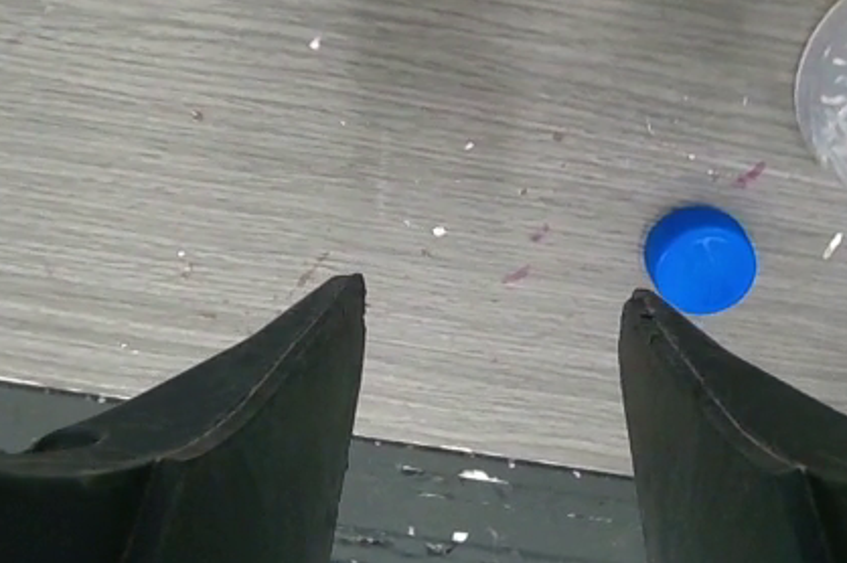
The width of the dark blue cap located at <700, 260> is 0.029m.
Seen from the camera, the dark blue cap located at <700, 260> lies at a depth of 0.223m.
